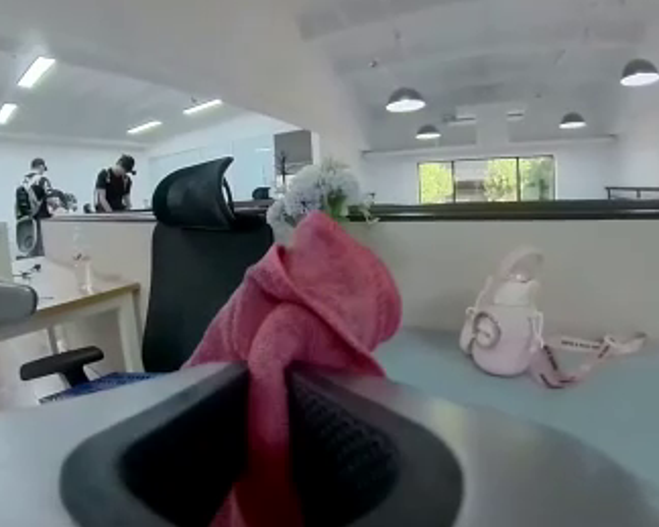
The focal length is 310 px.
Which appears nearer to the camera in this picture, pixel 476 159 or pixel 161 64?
pixel 161 64

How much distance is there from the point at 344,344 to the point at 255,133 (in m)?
5.54

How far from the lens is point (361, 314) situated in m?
0.12

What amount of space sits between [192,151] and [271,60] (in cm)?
263.3

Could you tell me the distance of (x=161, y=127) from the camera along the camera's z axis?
4.82 meters

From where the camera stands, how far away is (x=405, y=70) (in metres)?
4.15

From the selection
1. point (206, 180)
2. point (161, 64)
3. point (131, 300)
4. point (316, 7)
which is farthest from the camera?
point (316, 7)

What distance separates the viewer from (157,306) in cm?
80.4

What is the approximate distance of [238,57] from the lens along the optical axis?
111.14 inches

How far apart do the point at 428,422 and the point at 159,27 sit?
3.10m

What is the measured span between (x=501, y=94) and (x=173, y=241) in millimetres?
5758

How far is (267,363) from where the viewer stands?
10.2 centimetres

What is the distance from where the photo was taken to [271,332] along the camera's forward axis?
10.6cm

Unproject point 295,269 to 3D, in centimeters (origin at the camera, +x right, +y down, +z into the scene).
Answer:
(-1.3, 0.2, 11.6)

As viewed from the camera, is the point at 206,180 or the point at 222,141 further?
the point at 222,141

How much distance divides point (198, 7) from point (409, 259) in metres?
3.18

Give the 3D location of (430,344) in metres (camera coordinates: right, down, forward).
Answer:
(0.194, 0.157, 0.592)

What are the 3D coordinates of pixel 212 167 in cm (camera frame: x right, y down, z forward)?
(-26.5, -21.7, 63.9)

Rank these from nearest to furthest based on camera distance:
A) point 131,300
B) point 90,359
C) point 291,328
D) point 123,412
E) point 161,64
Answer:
point 123,412, point 291,328, point 90,359, point 131,300, point 161,64

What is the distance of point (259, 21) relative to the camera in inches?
113.55

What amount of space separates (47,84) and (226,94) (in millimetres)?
3114

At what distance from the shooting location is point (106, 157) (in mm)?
4483

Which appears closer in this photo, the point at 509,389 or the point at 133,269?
the point at 509,389
